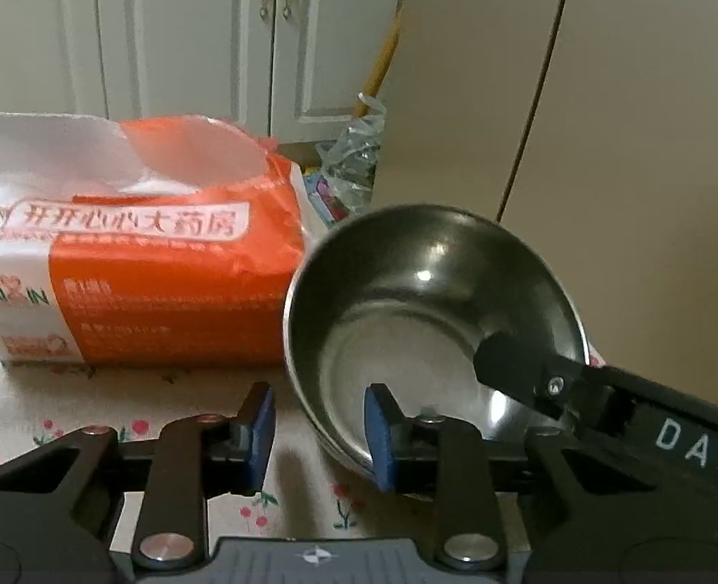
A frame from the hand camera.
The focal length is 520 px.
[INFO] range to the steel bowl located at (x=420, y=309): 172 millimeters.
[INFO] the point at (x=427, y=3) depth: 632 millimeters.
